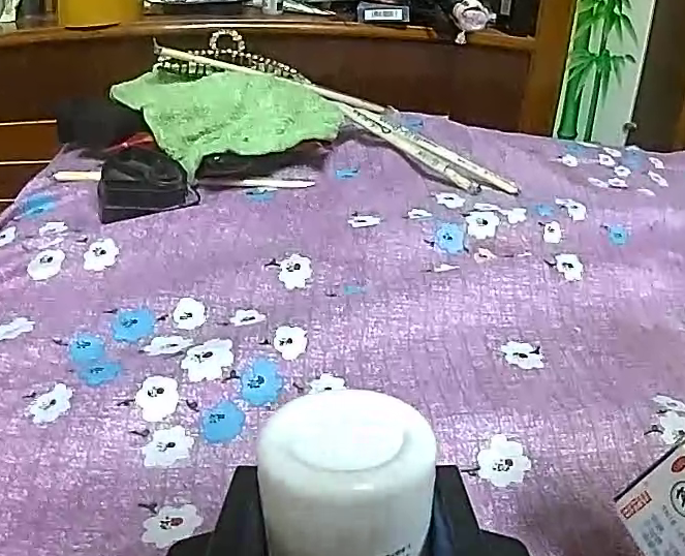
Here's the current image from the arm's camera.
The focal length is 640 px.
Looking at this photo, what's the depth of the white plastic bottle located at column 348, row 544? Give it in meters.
Somewhere near 0.092 meters.
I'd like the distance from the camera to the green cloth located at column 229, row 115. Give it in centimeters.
The depth is 44.8 centimeters.
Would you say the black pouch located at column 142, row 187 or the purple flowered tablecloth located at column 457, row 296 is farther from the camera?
It's the black pouch.
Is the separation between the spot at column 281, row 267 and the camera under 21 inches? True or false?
true
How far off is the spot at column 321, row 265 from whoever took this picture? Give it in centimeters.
It's about 35.6 centimeters away.
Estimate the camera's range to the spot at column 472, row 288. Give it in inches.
It's about 13.5 inches away.
